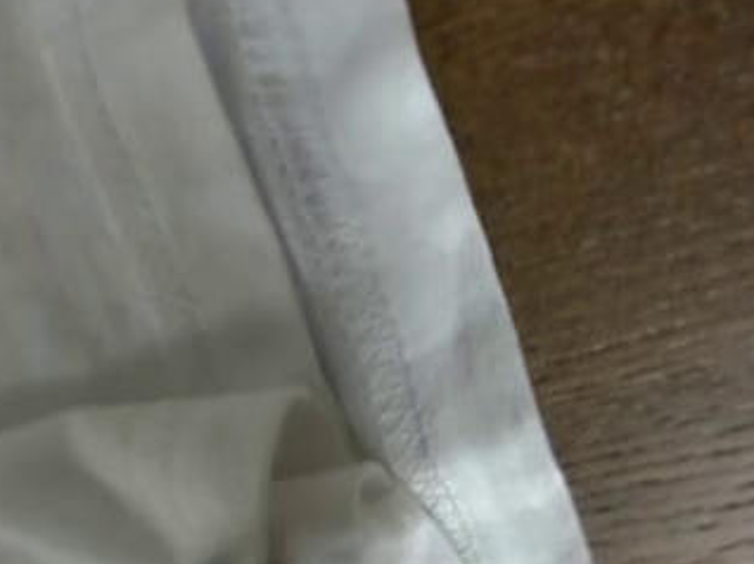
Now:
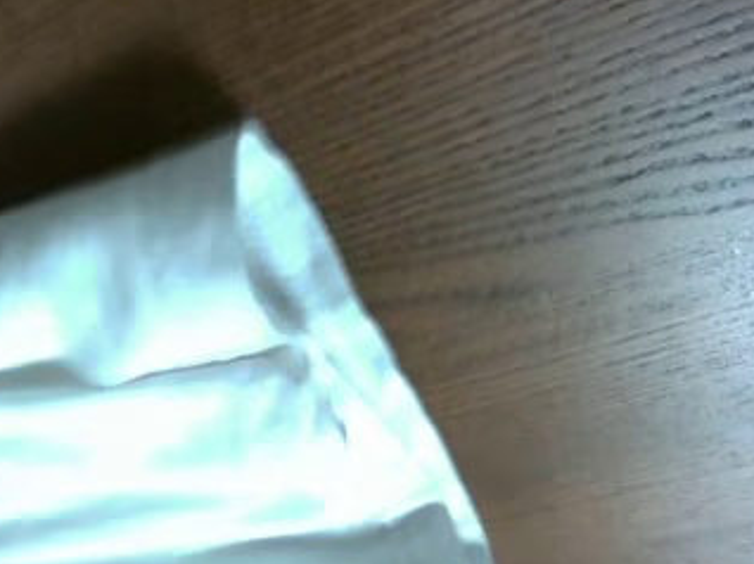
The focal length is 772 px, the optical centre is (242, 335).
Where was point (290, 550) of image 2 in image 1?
out of view
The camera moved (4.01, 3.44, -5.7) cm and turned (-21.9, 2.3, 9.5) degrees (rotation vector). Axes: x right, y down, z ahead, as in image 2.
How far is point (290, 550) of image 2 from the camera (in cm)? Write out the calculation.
In image 1: out of view, so can't triangulate
Estimated depth ≈ 23.9 cm
